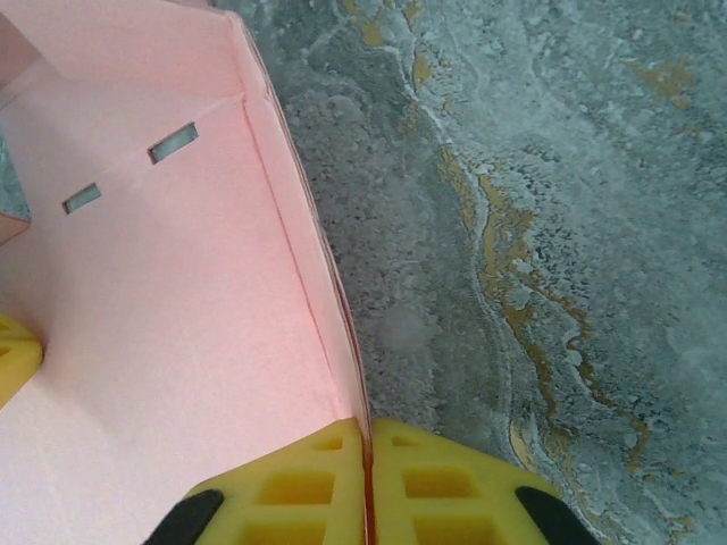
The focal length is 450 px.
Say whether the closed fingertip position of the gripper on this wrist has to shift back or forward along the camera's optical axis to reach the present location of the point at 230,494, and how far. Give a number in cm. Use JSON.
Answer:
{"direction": "back", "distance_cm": 3.0}

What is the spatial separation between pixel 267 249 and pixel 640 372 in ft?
0.31

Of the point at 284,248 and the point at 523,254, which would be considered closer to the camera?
the point at 523,254

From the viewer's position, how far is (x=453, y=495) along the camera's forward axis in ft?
0.24

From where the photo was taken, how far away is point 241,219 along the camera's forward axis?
12.4 centimetres

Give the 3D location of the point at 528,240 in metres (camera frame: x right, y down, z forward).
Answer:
(0.035, -0.007, 0.096)

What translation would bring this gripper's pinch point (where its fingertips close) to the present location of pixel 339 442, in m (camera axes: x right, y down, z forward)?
(-0.006, -0.004, -0.012)

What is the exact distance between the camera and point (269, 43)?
0.373 ft

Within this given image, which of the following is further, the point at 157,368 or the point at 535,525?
the point at 157,368

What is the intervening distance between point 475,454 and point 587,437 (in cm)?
3.8

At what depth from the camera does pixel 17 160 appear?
0.16 meters

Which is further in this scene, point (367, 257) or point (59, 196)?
point (59, 196)

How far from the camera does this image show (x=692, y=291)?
0.279ft

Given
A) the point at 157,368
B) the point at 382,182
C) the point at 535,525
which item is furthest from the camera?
the point at 157,368

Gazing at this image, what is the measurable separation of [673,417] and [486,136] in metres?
0.07

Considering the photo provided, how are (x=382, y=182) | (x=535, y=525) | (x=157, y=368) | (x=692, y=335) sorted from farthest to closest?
(x=157, y=368)
(x=382, y=182)
(x=692, y=335)
(x=535, y=525)

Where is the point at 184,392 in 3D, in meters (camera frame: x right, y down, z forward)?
(-0.058, 0.038, 0.142)

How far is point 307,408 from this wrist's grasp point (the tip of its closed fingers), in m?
0.04

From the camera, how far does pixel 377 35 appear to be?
102 millimetres

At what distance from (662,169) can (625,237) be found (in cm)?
1.4

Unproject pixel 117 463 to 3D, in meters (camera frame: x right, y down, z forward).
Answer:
(-0.090, 0.069, 0.159)

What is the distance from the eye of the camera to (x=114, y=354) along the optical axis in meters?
0.15

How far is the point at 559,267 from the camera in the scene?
0.09 m

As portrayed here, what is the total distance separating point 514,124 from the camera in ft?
0.31

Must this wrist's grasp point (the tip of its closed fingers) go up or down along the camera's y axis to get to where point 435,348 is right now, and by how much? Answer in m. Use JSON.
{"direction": "up", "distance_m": 0.017}

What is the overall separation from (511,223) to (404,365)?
0.141 feet
